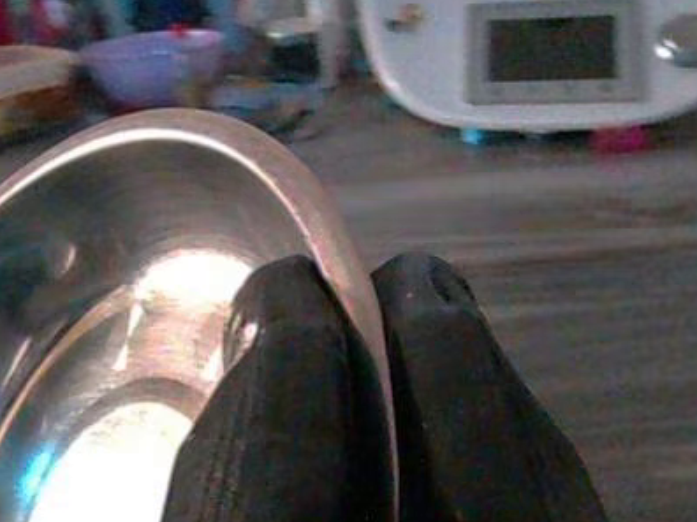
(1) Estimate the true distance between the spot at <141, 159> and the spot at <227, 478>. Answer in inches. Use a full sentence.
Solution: The direct distance between the spot at <141, 159> and the spot at <227, 478> works out to 3.7 inches.
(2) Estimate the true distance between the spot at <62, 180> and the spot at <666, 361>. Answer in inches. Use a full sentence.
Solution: The direct distance between the spot at <62, 180> and the spot at <666, 361> works out to 9.3 inches.
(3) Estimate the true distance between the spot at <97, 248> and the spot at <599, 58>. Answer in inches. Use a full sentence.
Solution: The direct distance between the spot at <97, 248> and the spot at <599, 58> works out to 17.2 inches.
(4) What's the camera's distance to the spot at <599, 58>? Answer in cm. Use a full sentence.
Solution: The camera sees the spot at <599, 58> at a depth of 50.6 centimetres.
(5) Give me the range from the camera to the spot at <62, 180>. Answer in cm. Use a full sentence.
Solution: The estimated depth of the spot at <62, 180> from the camera is 14.9 centimetres.
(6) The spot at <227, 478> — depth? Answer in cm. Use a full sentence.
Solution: The estimated depth of the spot at <227, 478> from the camera is 6.0 centimetres.
